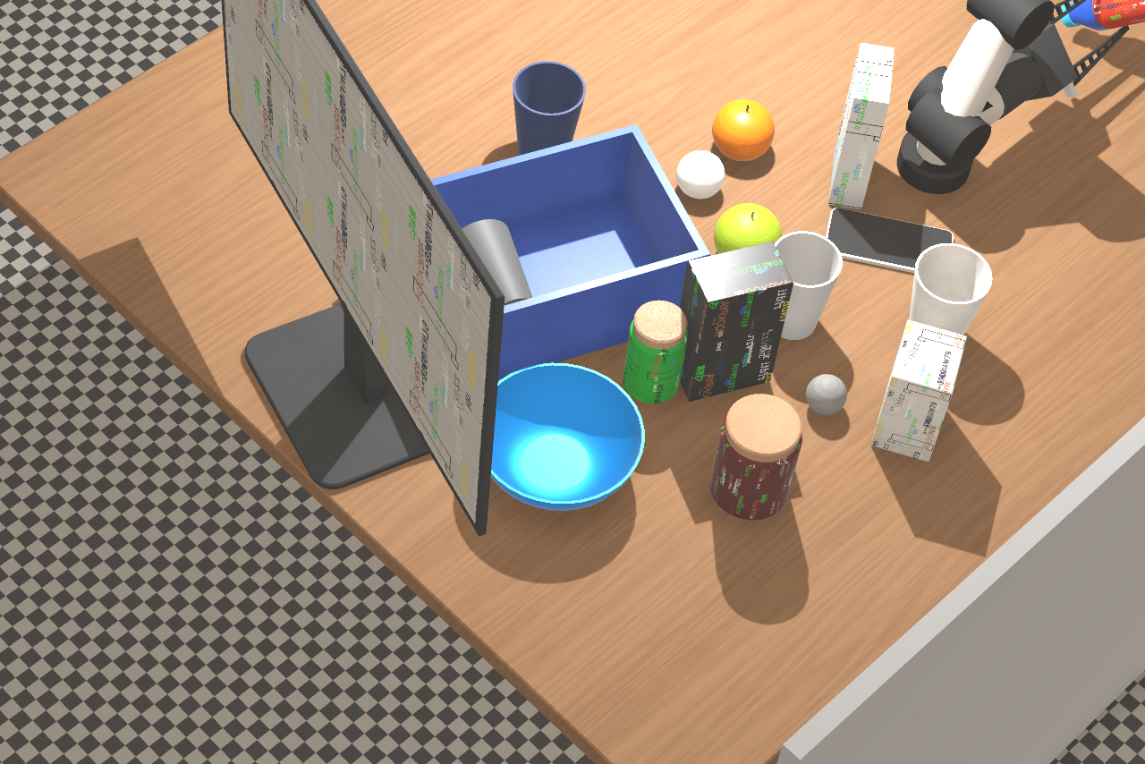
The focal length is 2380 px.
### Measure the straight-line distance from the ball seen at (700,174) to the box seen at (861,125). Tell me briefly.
Around 20 centimeters, point to point.

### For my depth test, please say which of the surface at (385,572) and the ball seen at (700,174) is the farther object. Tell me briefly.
The surface at (385,572), by depth.

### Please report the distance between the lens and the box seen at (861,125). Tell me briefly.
It's 268 centimeters away.

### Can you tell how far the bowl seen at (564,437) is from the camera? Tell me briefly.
Close to 257 centimeters.

